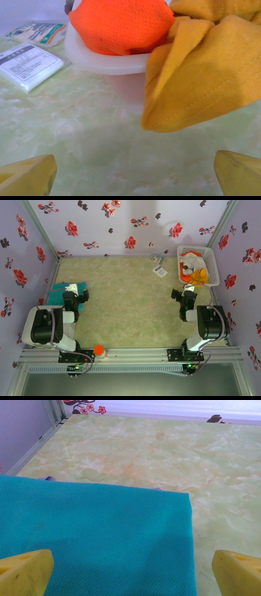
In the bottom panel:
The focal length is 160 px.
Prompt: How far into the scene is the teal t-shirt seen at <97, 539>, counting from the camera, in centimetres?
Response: 12.4 centimetres

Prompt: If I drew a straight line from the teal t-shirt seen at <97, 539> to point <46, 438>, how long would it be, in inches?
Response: 11.4 inches

